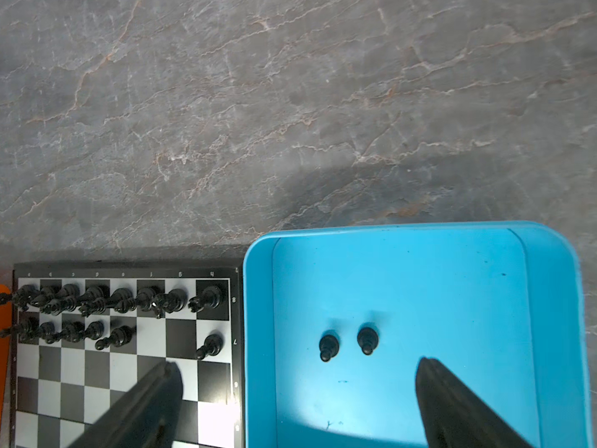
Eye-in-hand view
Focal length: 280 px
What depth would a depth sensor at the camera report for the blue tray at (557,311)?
approx. 15.6 cm
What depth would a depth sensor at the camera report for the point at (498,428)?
approx. 6.6 cm
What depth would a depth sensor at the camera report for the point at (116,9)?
approx. 29.4 cm
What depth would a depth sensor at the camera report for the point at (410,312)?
approx. 21.0 cm
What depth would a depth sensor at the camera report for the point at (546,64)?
approx. 19.0 cm
